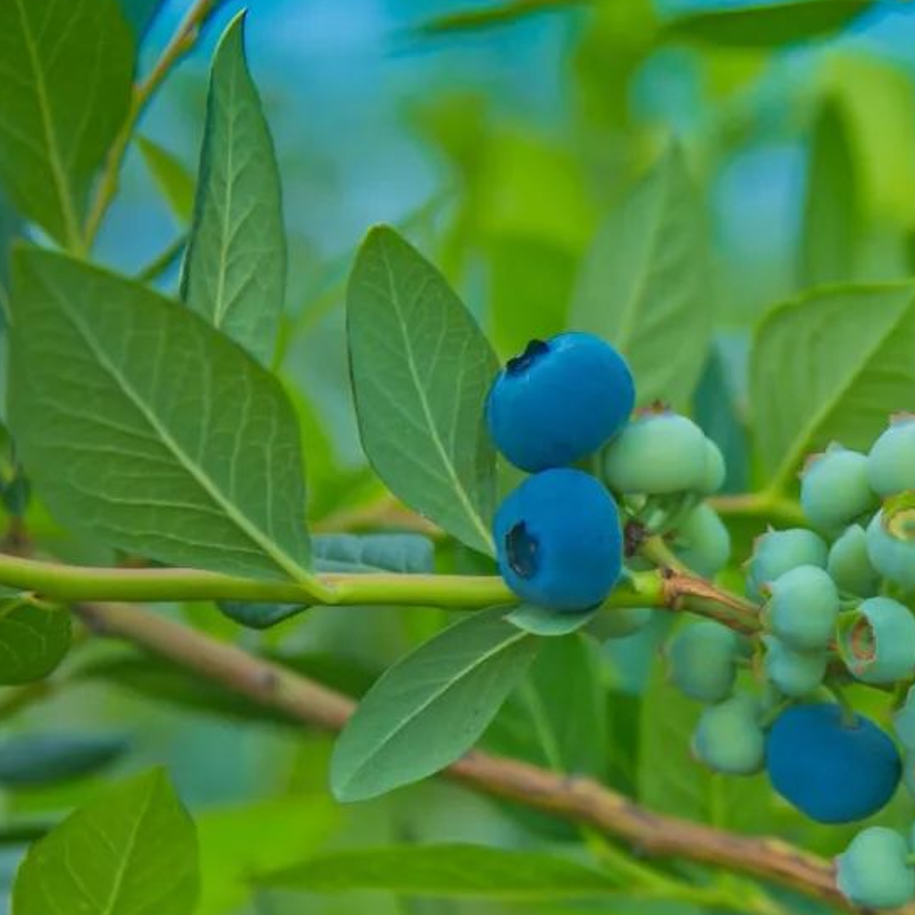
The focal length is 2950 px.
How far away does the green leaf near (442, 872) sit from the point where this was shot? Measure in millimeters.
377 mm
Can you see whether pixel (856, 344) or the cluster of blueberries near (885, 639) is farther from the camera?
Pixel (856, 344)
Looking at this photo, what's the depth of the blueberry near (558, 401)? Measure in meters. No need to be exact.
0.30 m
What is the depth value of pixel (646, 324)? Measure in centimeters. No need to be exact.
39 cm
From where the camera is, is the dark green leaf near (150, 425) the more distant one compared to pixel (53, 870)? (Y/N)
N
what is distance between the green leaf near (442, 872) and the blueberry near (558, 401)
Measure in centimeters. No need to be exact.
9 cm
